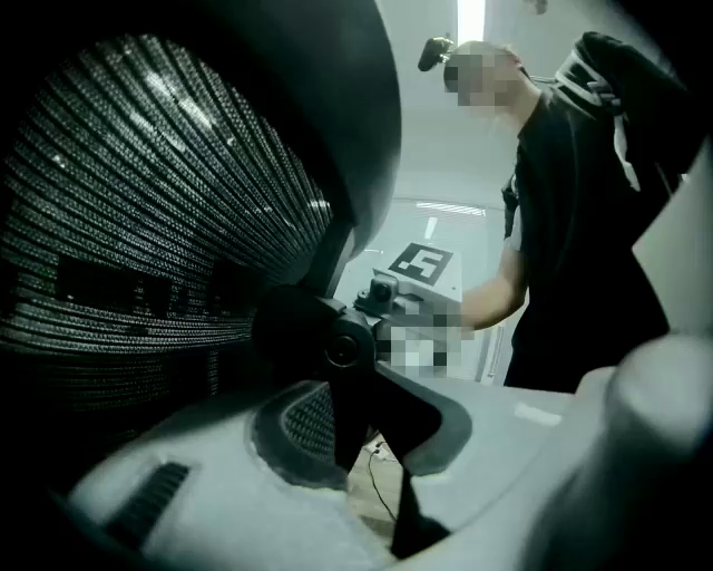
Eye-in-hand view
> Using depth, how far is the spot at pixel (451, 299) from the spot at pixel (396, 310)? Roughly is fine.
5 centimeters
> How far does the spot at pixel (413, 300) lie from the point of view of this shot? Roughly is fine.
16 centimeters
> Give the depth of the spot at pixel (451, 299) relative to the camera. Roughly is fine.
14 centimeters
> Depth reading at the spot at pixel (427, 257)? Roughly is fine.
17 centimeters
